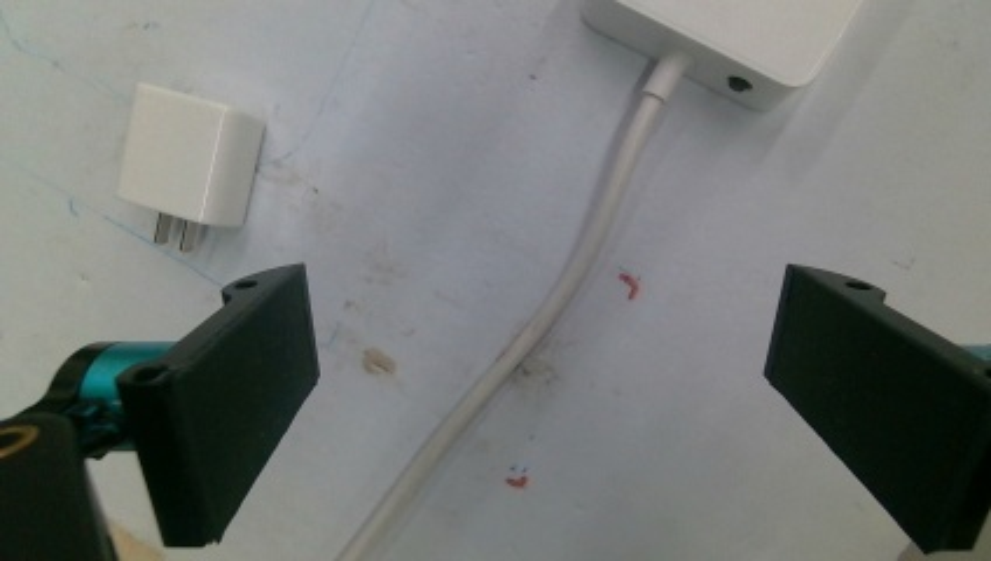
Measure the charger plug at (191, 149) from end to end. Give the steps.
Actual span ~ 4.8 cm
Endpoints: (175, 215), (204, 100)
Span in the image = sqrt((204 - 175)**2 + (215 - 100)**2) = 119 px
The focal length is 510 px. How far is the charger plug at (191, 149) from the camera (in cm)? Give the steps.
Depth = focal length * actual span / span in the image = 510 * 4.8 / 119 = 20.6 cm
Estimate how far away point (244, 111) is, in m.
0.224
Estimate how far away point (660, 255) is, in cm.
20.4
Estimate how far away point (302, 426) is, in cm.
23.0
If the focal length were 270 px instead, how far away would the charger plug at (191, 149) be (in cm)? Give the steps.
Depth = focal length * actual span / span in the image = 270 * 4.8 / 119 = 10.9 cm
